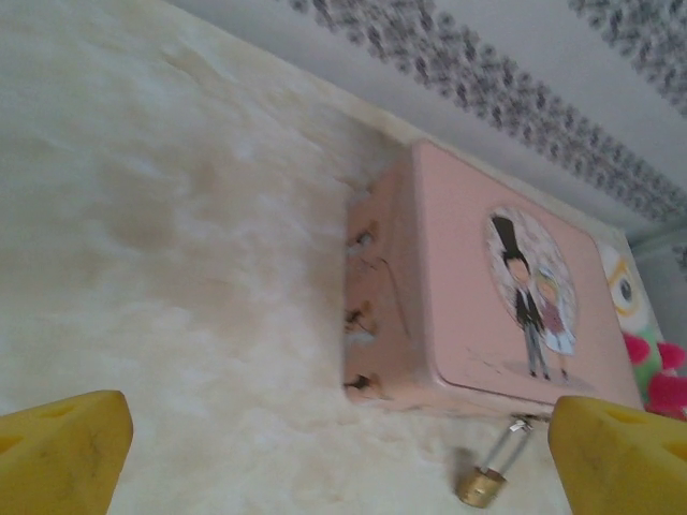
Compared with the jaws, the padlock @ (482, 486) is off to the right.
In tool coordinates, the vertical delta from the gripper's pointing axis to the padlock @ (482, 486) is 0.20 meters down.
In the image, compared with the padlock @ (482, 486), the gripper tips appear higher.
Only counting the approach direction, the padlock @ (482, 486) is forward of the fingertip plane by 0.13 meters.
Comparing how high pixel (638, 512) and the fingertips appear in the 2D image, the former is lower.
